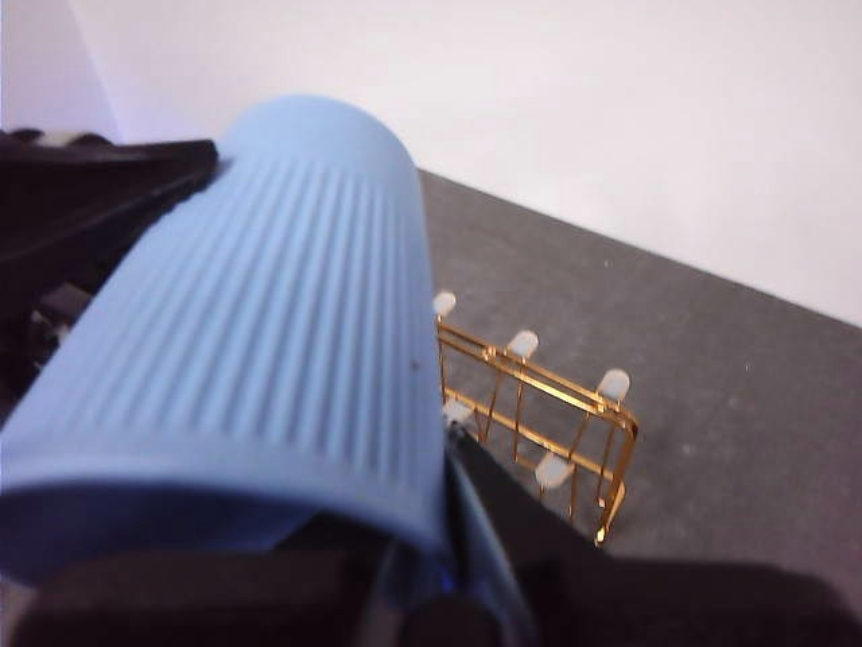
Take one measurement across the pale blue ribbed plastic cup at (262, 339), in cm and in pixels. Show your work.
Real span ≈ 6.7 cm
Opposite edges: (66, 339), (434, 339)
Span in pixels = 434 − 66 = 368 px
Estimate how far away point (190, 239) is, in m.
0.12
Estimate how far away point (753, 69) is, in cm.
61.7
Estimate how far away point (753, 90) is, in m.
0.63
